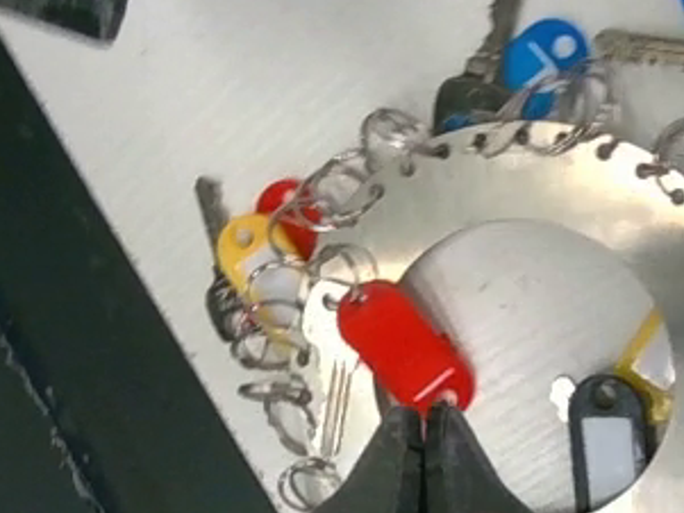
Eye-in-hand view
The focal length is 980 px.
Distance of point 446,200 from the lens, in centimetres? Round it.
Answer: 28 centimetres, roughly.
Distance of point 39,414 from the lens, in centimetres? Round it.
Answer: 36 centimetres, roughly.
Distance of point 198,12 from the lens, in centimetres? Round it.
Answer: 32 centimetres, roughly.
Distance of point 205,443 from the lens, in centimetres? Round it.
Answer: 33 centimetres, roughly.
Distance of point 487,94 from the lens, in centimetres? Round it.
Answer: 27 centimetres, roughly.
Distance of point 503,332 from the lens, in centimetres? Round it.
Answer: 28 centimetres, roughly.
